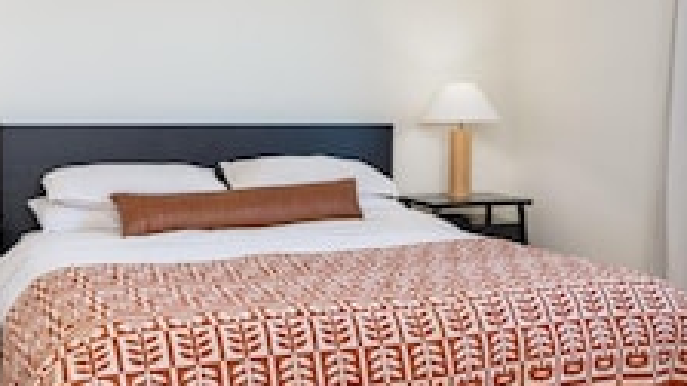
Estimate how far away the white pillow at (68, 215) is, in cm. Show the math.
Opposite edges: (31, 212), (116, 215)
Real size ≈ 37.1 cm
Size in pixels = sqrt((116 - 31)^2 + (215 - 212)^2) = 85 px
Focal length ≈ 810 px
Depth = focal length * real size / size in pixels = 810 * 37.1 / 85 = 353.5 cm
